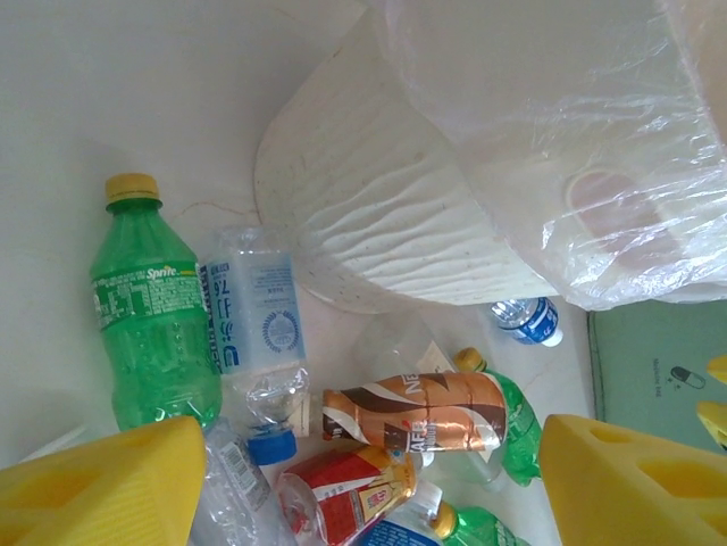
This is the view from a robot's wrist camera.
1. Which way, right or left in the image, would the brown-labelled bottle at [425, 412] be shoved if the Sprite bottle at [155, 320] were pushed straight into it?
right
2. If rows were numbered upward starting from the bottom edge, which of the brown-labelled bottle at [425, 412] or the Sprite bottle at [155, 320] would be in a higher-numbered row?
the Sprite bottle
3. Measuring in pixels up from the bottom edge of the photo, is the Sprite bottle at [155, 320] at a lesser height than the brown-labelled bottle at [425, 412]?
no
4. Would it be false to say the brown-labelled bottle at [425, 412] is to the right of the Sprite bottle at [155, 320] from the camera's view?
no
